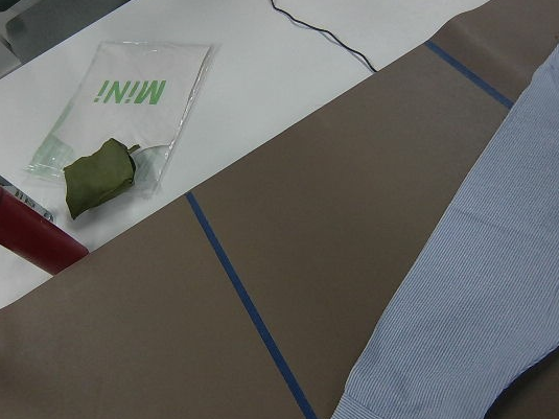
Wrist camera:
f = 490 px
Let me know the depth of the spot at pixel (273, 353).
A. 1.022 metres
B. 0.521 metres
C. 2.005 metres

B

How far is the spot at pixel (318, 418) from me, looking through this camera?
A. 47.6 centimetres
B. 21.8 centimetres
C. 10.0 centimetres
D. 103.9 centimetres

A

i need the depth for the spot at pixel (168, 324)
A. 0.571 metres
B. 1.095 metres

A

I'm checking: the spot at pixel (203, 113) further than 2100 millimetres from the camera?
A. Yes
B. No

B

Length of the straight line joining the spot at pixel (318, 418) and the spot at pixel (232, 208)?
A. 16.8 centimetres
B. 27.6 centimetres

B

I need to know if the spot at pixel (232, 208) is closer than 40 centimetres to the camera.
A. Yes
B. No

B

